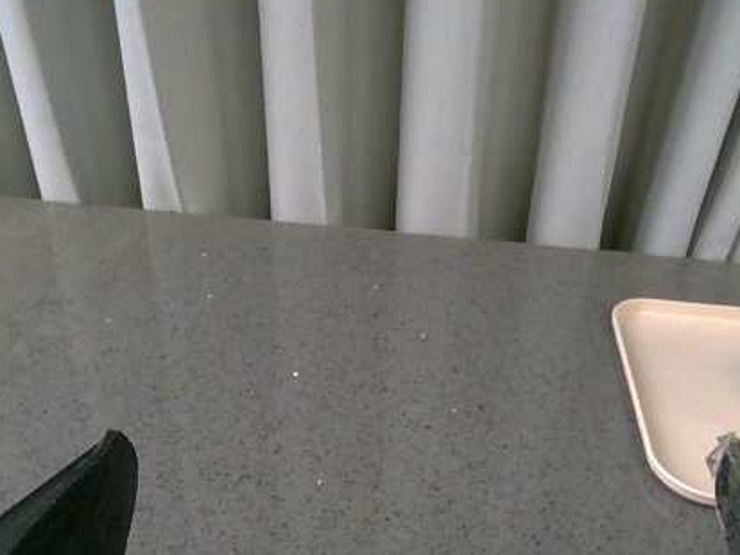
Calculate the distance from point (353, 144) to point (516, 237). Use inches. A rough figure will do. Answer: 8 inches.
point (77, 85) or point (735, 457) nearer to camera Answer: Point (735, 457).
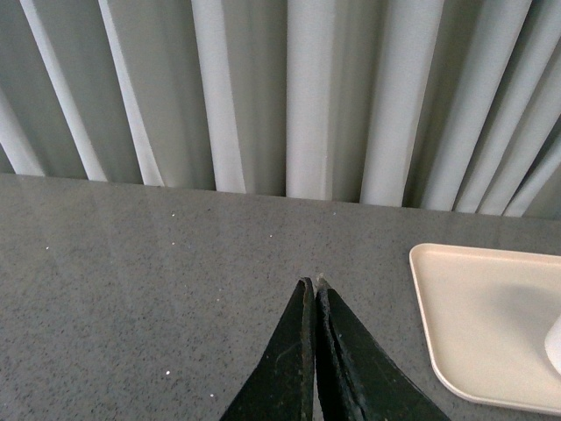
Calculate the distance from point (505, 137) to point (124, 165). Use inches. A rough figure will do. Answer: 25 inches.
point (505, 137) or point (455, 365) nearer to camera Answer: Point (455, 365).
